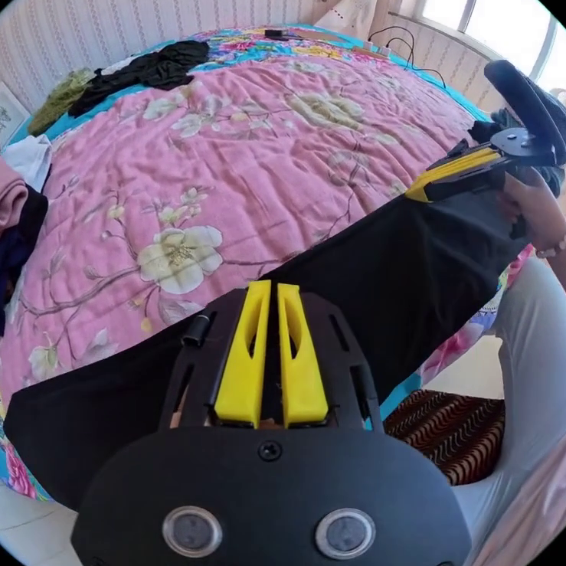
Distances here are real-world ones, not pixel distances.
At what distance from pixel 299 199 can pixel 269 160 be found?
0.08 meters

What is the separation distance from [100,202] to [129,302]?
0.17m

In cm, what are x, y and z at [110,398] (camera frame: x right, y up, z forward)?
(-16.2, -11.0, 14.7)

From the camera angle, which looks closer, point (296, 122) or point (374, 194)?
point (374, 194)

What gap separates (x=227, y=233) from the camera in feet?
0.70

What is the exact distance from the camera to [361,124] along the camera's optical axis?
0.31 metres

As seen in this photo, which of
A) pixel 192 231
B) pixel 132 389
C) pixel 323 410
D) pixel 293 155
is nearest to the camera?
pixel 323 410

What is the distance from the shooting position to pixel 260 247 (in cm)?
21.3

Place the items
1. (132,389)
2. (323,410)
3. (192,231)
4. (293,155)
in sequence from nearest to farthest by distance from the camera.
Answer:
(323,410)
(132,389)
(192,231)
(293,155)

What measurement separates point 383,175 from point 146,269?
32.4 centimetres

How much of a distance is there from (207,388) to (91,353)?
0.20 metres

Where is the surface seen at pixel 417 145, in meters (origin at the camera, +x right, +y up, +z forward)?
(0.240, 0.245, 0.294)

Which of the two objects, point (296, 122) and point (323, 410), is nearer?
point (323, 410)

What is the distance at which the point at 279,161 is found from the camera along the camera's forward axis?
10.47 inches

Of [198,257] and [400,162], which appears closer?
[198,257]

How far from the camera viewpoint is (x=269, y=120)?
1.000ft

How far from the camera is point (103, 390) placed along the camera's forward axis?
0.479 ft

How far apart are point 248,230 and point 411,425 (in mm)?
536

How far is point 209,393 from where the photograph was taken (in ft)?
0.21

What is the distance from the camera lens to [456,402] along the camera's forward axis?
345 mm

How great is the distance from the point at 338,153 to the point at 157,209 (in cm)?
25.8

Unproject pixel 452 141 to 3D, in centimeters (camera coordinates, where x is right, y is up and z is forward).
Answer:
(37.9, 31.3, 32.7)

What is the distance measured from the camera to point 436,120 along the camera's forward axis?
36.4cm
